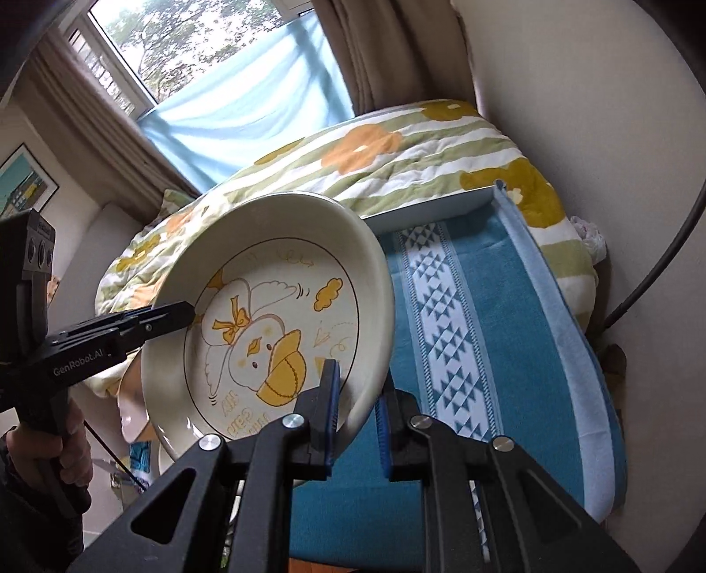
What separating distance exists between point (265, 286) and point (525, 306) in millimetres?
246

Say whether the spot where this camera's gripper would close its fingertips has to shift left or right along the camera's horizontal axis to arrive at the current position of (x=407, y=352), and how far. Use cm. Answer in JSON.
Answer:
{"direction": "right", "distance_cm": 5.3}

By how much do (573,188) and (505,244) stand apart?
0.577 metres

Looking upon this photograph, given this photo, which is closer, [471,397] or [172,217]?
[471,397]

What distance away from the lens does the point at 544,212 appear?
17.76 inches

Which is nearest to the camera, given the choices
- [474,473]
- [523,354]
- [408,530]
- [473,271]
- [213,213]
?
[474,473]

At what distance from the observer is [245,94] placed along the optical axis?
1.006 m

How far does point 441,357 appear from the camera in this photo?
0.250 m

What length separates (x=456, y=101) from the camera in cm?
82.1

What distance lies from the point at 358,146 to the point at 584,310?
2.747 feet

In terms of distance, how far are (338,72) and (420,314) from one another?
133.8 cm

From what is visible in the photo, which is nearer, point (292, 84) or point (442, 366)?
point (442, 366)

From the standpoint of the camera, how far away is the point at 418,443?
0.236ft

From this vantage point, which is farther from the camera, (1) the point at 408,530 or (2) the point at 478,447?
(1) the point at 408,530

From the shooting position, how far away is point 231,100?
3.333 ft

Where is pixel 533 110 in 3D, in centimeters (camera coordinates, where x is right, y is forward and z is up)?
(56.1, 54.5, 59.4)

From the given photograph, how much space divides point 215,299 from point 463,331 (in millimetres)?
226

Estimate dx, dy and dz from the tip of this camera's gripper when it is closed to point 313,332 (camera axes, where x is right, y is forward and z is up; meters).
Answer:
(-0.023, 0.014, 0.020)

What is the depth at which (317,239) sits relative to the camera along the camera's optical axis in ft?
0.503

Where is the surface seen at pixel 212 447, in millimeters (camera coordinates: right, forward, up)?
(-40, 61, -42)

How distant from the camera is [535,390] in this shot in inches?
7.79

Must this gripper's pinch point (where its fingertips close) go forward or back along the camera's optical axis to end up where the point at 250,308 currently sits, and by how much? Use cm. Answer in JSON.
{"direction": "forward", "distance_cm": 3.7}

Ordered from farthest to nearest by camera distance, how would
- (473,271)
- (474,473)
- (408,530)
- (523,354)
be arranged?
(473,271), (523,354), (408,530), (474,473)

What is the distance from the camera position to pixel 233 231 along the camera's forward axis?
6.82 inches

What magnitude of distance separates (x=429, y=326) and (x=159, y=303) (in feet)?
0.817

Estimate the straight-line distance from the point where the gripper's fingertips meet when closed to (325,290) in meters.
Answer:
0.049

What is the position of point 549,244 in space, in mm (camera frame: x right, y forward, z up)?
(381, 421, 109)
